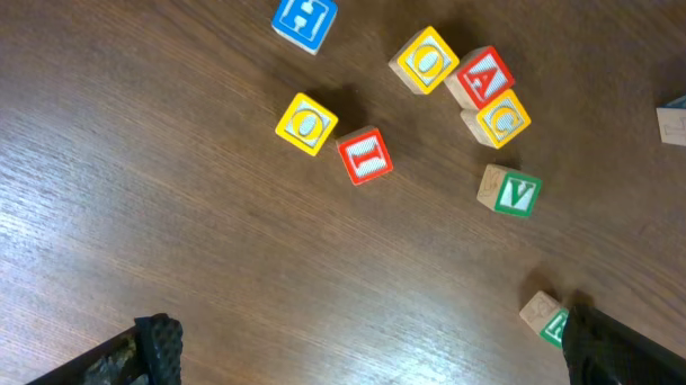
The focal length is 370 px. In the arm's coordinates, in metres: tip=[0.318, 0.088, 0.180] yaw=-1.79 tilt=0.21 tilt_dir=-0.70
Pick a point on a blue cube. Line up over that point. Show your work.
Blue cube: at (304, 17)
Where the gripper would land: (335, 181)
Error right in the image: about -0.018 m
Error up in the image: about 0.107 m
Image right, in the arm's axes = (cos(yaw), sin(yaw)) = (cos(-1.79), sin(-1.79)) = (-0.217, -0.976)
Image up, in the arm's axes = (-sin(yaw), cos(yaw)) = (0.976, -0.217)
Move = error right * image right + error up * image up = -0.018 * (-0.217, -0.976) + 0.107 * (0.976, -0.217) = (0.108, -0.006) m
Target = tip + move = (0.318, 0.088) + (0.108, -0.006) = (0.426, 0.082) m
Distance to move = sqrt(0.108^2 + (-0.006)^2) = 0.108 m
Lined up already (within 0.02 m)? 0.108 >= 0.02, so no
